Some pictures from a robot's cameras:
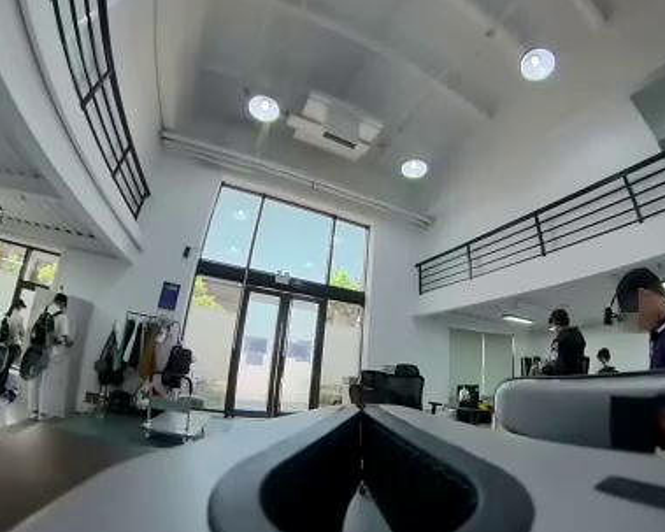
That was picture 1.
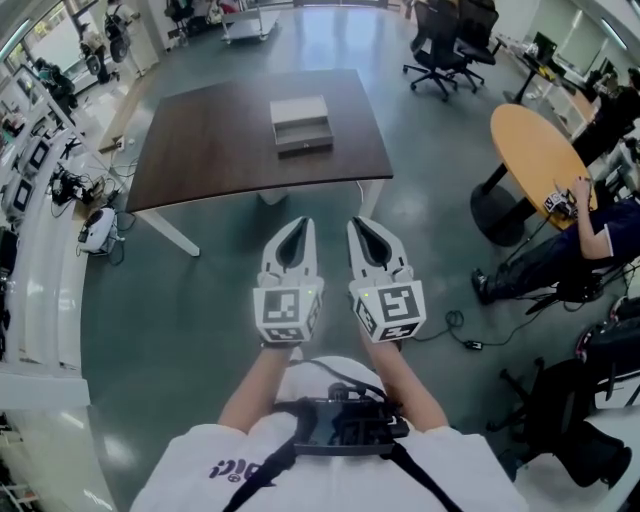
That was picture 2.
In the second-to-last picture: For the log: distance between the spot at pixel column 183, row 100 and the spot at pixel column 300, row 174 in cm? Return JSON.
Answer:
{"estimate_cm": 284}
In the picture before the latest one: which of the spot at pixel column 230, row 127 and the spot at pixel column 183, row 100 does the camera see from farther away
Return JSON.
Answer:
{"estimate": "spot at pixel column 230, row 127"}
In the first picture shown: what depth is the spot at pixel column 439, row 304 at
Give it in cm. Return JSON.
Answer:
{"estimate_cm": 541}
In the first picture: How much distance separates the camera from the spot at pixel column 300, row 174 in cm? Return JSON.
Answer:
{"estimate_cm": 554}
